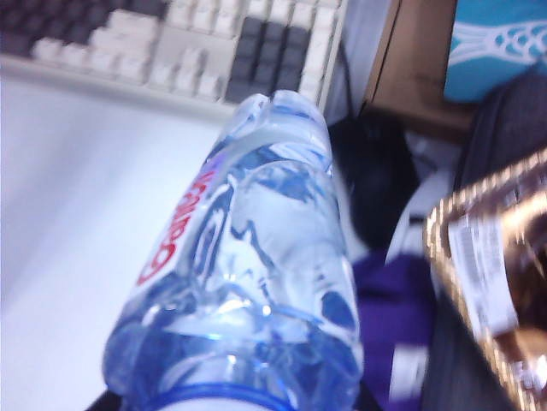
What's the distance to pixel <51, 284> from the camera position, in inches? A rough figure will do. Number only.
12
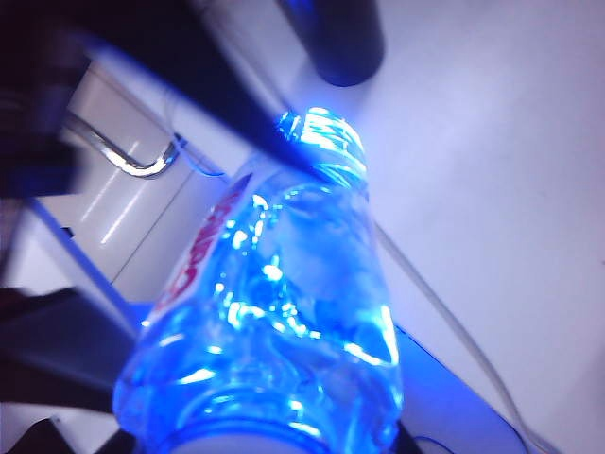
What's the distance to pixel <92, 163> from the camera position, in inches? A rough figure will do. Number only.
51
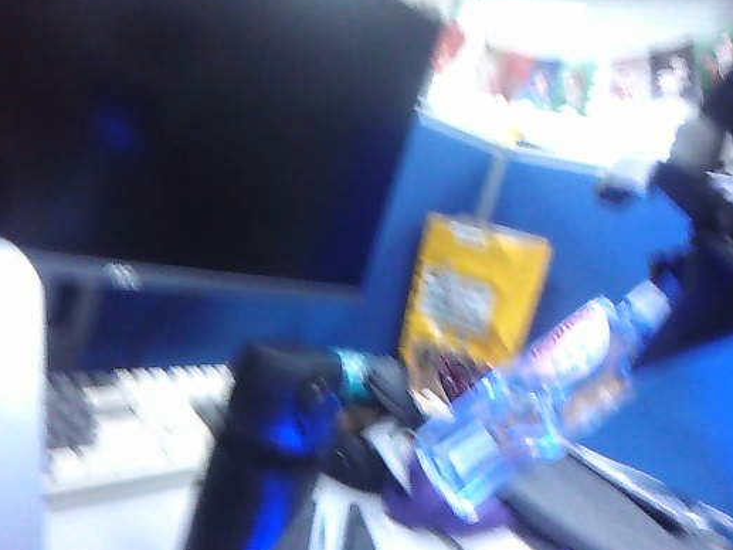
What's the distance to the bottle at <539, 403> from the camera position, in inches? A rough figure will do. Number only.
15
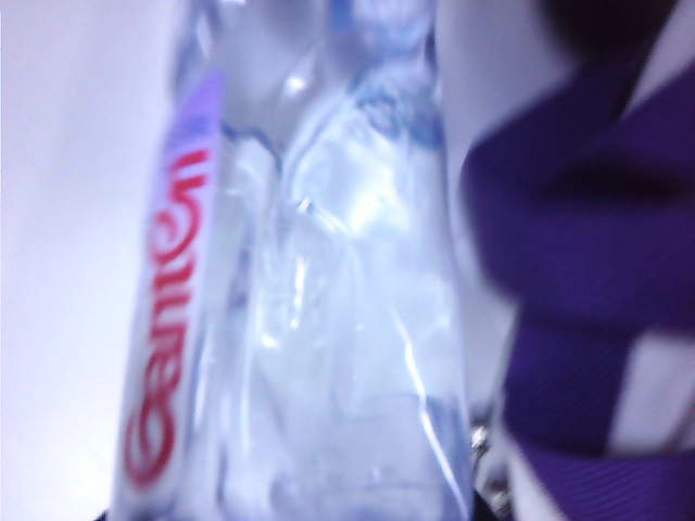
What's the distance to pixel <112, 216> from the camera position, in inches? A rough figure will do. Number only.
6
